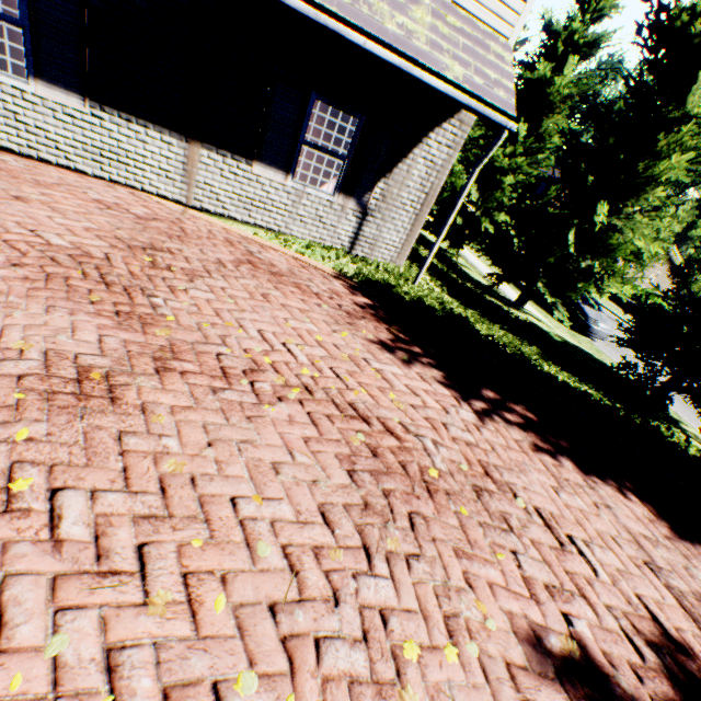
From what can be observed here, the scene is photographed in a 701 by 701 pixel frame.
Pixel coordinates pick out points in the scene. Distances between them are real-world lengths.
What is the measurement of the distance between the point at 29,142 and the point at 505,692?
9.06 m

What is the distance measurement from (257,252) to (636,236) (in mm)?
12049

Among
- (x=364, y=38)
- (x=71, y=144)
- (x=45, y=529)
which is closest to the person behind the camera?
(x=45, y=529)

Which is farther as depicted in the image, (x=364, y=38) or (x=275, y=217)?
(x=275, y=217)

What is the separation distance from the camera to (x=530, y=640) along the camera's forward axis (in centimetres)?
242

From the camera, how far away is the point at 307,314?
4.94 m

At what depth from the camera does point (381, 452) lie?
3273 mm

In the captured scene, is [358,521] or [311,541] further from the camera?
[358,521]

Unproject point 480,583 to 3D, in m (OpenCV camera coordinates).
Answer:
(0.96, 1.73, 2.61)

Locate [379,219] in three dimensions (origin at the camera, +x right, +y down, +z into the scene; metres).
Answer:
(0.64, -2.88, 7.71)

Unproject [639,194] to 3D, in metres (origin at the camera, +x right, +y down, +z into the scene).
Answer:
(8.47, -4.58, 10.28)

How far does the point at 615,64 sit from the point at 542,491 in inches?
3274

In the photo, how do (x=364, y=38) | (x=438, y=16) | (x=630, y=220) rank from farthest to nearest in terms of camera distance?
(x=630, y=220)
(x=438, y=16)
(x=364, y=38)

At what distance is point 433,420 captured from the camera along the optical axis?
13.0ft

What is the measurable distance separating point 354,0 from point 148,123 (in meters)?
3.76

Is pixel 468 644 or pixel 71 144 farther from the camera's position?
pixel 71 144

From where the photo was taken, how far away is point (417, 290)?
7.57m

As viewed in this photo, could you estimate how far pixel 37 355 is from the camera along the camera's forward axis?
113 inches

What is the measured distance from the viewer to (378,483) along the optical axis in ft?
9.75

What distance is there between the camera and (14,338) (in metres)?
2.94

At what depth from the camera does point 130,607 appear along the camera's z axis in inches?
70.9

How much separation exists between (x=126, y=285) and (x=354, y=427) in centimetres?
313

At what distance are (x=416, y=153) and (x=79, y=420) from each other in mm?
7132
